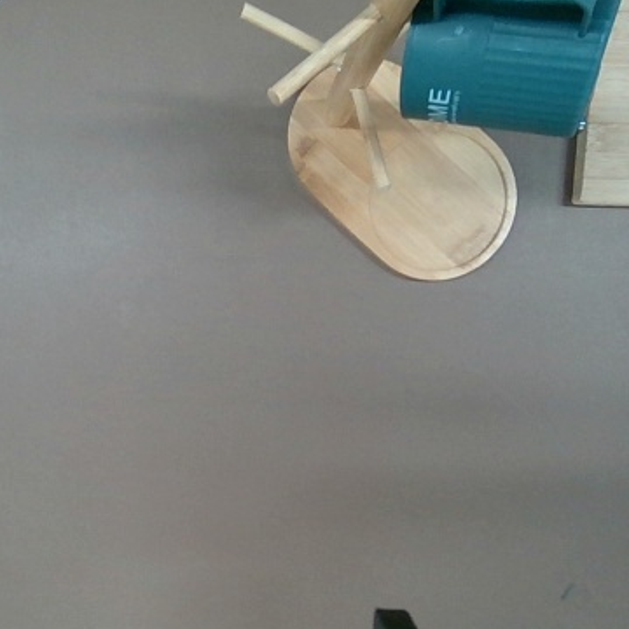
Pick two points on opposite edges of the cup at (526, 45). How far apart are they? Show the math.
Real size ≈ 9.5 cm
Edge pixels: (410, 28), (601, 56)
Apparent size = sqrt((601 - 410)^2 + (56 - 28)^2) = 193 px
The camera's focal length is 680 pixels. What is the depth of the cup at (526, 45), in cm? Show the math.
Depth = focal length * real size / apparent size = 680 * 9.5 / 193 = 33.5 cm
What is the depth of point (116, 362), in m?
0.63
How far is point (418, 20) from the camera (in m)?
0.36
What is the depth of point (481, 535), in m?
0.64
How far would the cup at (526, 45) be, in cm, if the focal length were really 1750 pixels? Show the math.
Depth = focal length * real size / apparent size = 1750 * 9.5 / 193 = 86.1 cm
